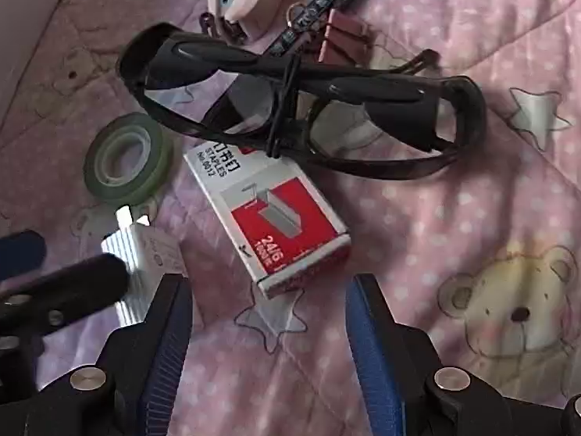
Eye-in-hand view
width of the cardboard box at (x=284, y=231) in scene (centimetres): 3.6
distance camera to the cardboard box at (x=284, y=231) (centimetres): 16.9
